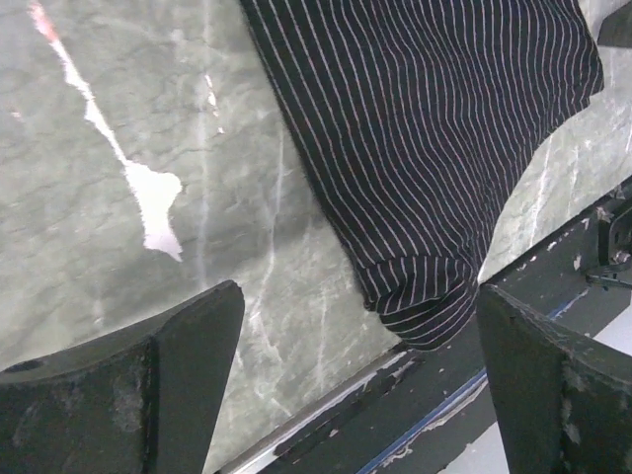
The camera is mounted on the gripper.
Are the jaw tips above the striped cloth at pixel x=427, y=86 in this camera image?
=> no
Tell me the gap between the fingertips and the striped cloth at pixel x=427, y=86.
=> 0.104 meters
